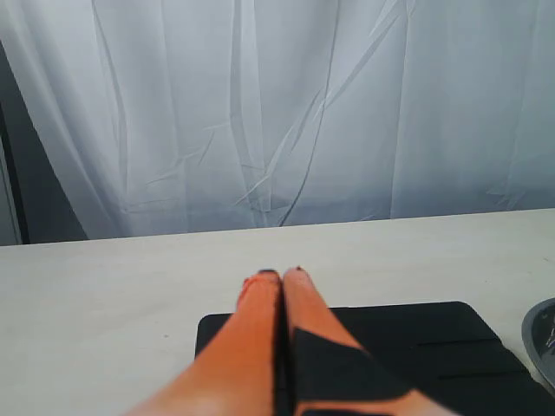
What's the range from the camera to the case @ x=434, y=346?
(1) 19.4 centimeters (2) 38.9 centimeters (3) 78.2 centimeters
(2) 38.9 centimeters
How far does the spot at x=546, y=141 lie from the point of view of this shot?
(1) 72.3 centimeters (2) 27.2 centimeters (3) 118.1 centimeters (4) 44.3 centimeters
(1) 72.3 centimeters
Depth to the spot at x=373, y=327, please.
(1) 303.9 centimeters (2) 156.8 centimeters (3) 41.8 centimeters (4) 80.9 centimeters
(3) 41.8 centimeters
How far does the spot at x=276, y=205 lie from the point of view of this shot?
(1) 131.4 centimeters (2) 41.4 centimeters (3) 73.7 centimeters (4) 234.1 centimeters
(3) 73.7 centimeters
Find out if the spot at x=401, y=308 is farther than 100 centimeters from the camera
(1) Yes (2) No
(2) No
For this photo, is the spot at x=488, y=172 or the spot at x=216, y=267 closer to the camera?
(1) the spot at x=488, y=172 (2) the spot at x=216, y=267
(2) the spot at x=216, y=267
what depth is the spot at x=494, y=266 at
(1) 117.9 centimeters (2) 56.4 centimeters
(2) 56.4 centimeters
